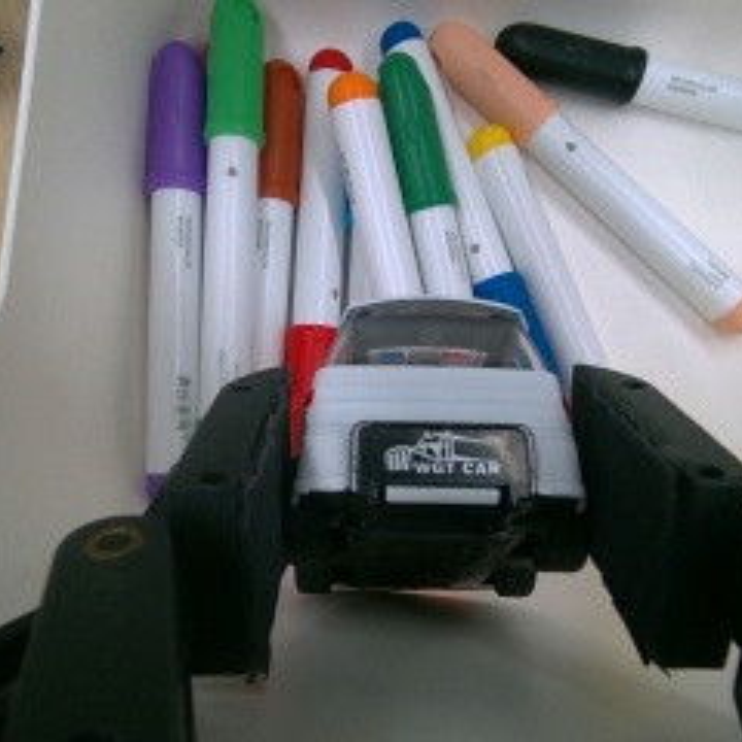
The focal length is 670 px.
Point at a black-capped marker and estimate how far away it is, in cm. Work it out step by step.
Position in the image: (610, 69)
Endpoints: (697, 119), (709, 71)
Size in pixels = sqrt((709 - 697)^2 + (119 - 71)^2) = 49 px
Physical size ≈ 1.6 cm
Distance = focal length * physical size / size in pixels = 670 * 1.6 / 49 = 21.9 cm
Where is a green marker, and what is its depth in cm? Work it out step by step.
Position in the image: (406, 97)
Endpoints: (399, 182), (447, 171)
Size in pixels = sqrt((447 - 399)^2 + (182 - 171)^2) = 49 px
Physical size ≈ 1.5 cm
Distance = focal length * physical size / size in pixels = 670 * 1.5 / 49 = 20.5 cm
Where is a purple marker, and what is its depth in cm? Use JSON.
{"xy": [174, 143], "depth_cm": 18.6}
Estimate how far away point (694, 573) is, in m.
0.07
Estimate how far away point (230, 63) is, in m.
0.19
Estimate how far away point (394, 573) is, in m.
0.10
